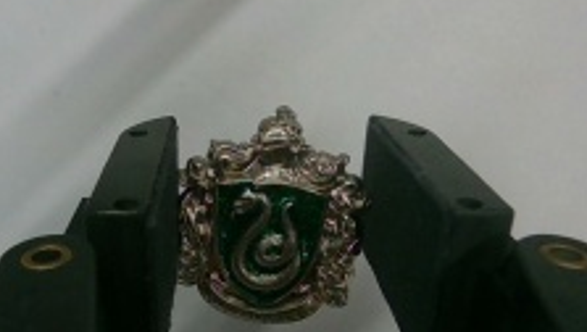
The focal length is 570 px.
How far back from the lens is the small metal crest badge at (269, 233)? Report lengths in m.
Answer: Approximately 0.101 meters
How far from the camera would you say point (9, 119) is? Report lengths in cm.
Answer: Approximately 13.4 centimeters
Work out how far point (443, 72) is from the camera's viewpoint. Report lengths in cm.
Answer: Approximately 14.6 centimeters
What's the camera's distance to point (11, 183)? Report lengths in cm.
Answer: Approximately 13.0 centimeters
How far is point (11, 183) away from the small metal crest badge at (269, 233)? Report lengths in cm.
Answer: Approximately 7.0 centimeters
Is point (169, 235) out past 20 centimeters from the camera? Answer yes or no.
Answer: No
